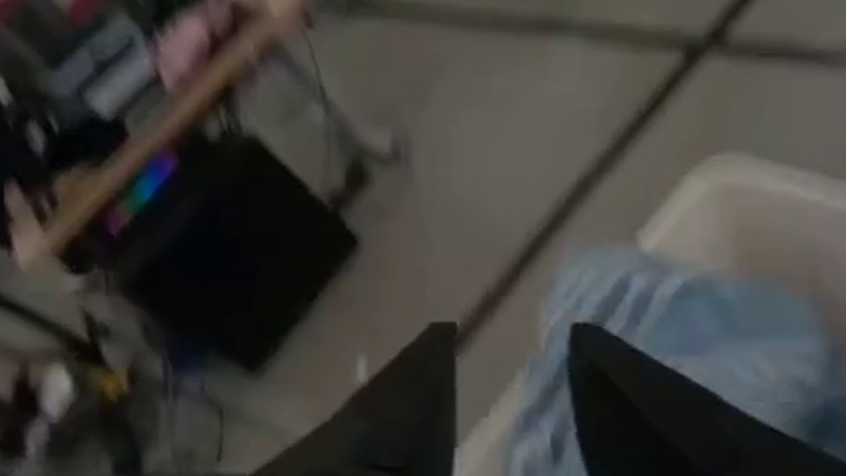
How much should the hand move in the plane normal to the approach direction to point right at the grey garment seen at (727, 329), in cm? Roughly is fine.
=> right by 13; down by 10
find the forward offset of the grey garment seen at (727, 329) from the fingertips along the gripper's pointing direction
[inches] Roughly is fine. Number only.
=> 8
